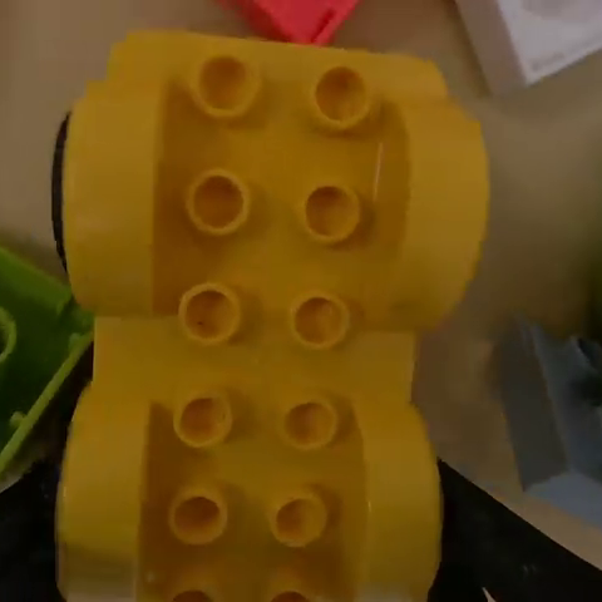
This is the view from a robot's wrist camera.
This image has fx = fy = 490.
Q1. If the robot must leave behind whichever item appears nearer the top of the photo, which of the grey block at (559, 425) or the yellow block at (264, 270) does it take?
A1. The grey block.

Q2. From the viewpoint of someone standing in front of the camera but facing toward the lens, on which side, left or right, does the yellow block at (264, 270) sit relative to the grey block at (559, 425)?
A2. Right.

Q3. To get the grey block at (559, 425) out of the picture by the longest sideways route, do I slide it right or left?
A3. Left.

